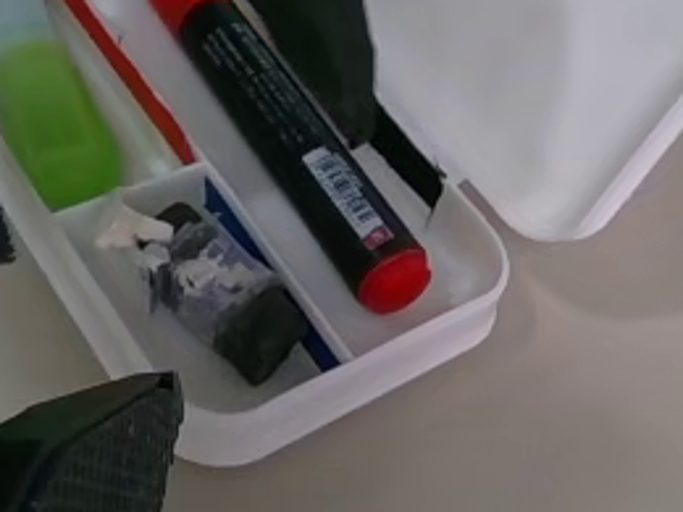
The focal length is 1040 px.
Question: How far into the scene is the red marker at (285, 129), counting from the camera?
A: 24.3 centimetres
B: 54.8 centimetres
C: 36.5 centimetres
Answer: A: 24.3 centimetres

Question: Compute the depth of the light-green marker at (48, 119) in camera coordinates.
A: 34.4 centimetres
B: 16.0 centimetres
C: 23.4 centimetres
Answer: C: 23.4 centimetres

Question: Estimate, in the real 3D scene, the distance from the red marker at (285, 129) to the thin red divider strip at (106, 45).
A: 5.4 centimetres
B: 3.4 centimetres
C: 1.4 centimetres
D: 2.2 centimetres
Answer: A: 5.4 centimetres

Question: How far is it from the light-green marker at (48, 119) over to the surface at (61, 240)?
A: 4.7 centimetres
B: 2.9 centimetres
C: 7.4 centimetres
Answer: B: 2.9 centimetres

Question: What's the z-distance of the thin red divider strip at (106, 45) from the camera?
A: 26.4 centimetres
B: 12.8 centimetres
Answer: A: 26.4 centimetres

Question: Of the surface at (308, 408) and the surface at (240, 98), is the latter farther from the camera?
A: No
B: Yes
Answer: B: Yes

